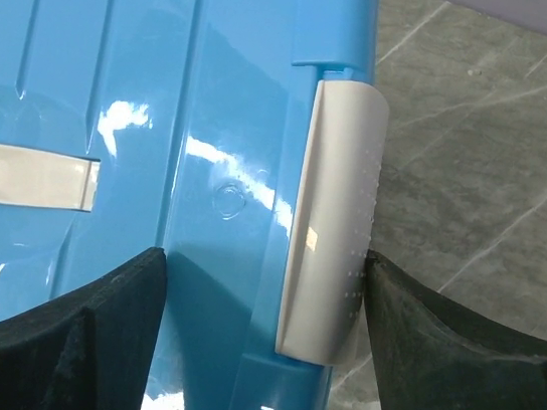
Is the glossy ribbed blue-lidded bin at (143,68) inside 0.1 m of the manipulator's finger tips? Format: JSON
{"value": true}
